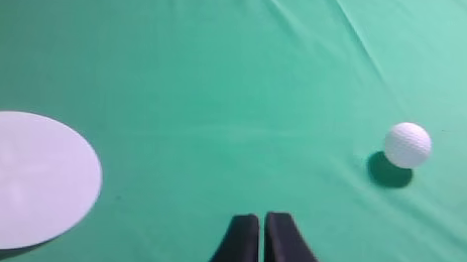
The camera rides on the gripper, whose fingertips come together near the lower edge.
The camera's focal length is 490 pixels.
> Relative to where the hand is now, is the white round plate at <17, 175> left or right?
Left
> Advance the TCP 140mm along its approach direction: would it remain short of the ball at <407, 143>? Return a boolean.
True
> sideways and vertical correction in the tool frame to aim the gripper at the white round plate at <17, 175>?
Left by 17.0cm, then down by 8.8cm
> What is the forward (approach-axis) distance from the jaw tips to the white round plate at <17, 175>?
20.9cm
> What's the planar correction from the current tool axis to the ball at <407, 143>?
Right by 12.5cm, then down by 9.7cm
